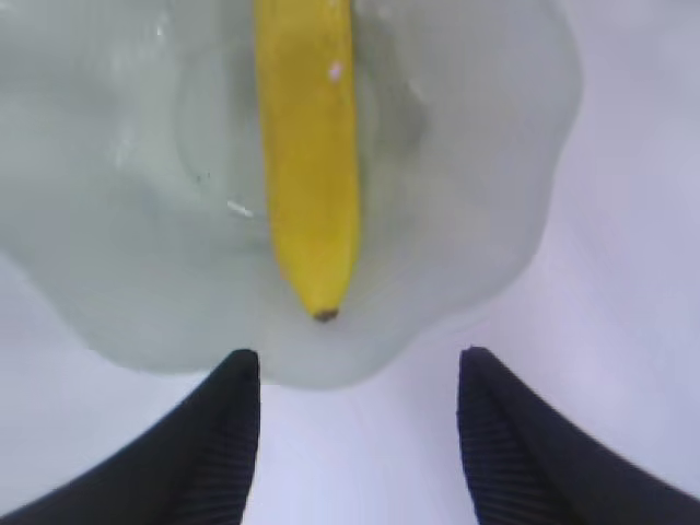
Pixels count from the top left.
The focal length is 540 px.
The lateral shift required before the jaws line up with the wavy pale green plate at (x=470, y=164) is 5.1 centimeters to the right.
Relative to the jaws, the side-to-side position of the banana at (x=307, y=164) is 1.9 centimeters to the left.
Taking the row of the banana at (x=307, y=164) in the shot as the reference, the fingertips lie below it.
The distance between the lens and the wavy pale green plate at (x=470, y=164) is 24.3 centimeters.
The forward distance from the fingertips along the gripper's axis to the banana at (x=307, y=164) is 10.1 centimeters.
